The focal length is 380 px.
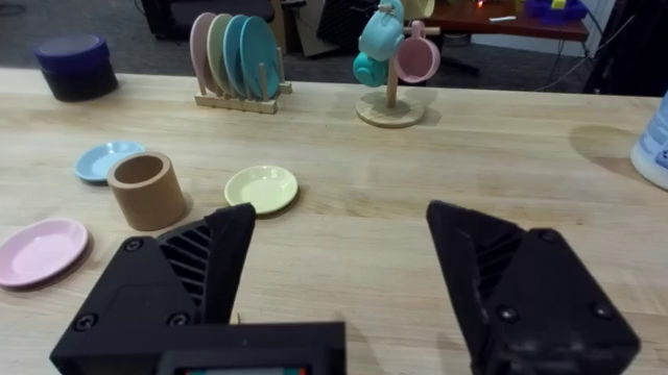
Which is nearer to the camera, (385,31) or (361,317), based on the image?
(361,317)

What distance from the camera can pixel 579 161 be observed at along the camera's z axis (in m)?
0.477

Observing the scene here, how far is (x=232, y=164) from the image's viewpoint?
472 mm

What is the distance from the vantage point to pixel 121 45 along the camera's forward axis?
310.9 centimetres

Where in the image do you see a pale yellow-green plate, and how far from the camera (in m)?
[261, 188], 0.431 m

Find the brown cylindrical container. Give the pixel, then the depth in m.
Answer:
(146,190), 0.354 m

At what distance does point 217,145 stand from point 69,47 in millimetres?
299

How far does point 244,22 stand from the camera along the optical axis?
0.517 m

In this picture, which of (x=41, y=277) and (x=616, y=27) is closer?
(x=41, y=277)

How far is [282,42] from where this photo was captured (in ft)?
9.532

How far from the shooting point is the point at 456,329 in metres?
0.304

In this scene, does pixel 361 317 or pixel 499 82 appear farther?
pixel 499 82

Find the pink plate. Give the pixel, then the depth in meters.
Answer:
[39, 251], 0.357 meters

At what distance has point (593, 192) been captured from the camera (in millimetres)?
433

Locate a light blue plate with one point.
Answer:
(108, 159)

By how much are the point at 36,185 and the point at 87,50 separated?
0.773ft

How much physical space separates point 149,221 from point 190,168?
10.4cm

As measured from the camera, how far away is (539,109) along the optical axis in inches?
22.89

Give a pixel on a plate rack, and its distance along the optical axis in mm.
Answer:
(238, 104), 567 mm

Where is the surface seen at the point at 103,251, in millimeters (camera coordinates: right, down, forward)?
(-224, 67, 364)

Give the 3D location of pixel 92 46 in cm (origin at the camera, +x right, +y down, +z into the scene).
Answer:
(-36.9, -20.4, 57.1)

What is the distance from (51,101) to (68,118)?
0.243 feet
